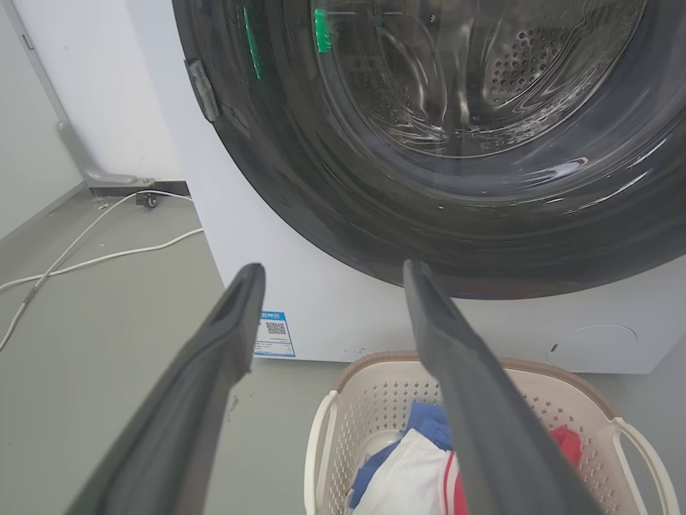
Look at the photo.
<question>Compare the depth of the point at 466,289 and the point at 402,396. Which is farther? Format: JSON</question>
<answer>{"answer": "point at 402,396"}</answer>
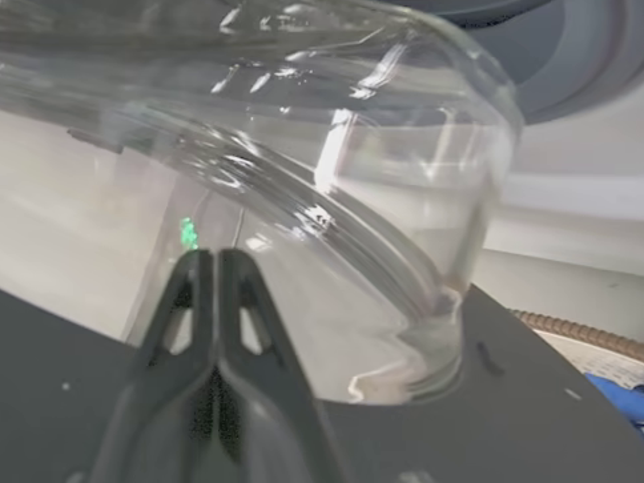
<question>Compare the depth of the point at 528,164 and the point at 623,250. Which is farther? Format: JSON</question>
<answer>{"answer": "point at 623,250"}</answer>
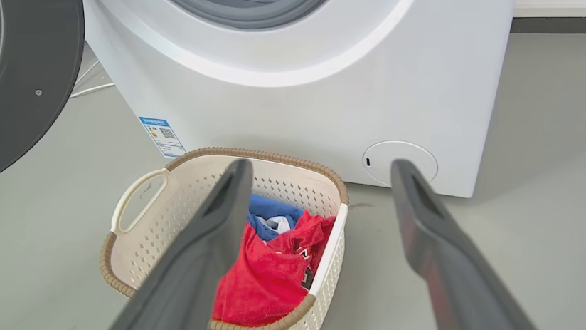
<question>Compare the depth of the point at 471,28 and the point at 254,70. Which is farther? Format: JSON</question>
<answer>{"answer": "point at 254,70"}</answer>
